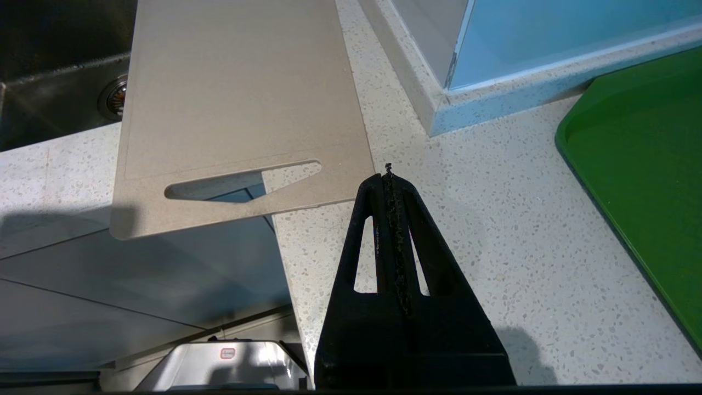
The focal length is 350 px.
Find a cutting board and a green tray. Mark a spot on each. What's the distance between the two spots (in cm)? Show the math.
Cutting board: pixel (242, 103), depth ≈ 37.1 cm
Green tray: pixel (629, 128), depth ≈ 34.5 cm
Gap across the image ≈ 39.2 cm
Depth gap = 37.1 - 34.5 = 2.6 cm
Total distance = sqrt(gap across the image^2 + depth gap^2) = sqrt(39.2^2 + 2.6^2) = 39.3 cm
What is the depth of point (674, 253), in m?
0.290
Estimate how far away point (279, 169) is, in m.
0.342
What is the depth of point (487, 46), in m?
0.280
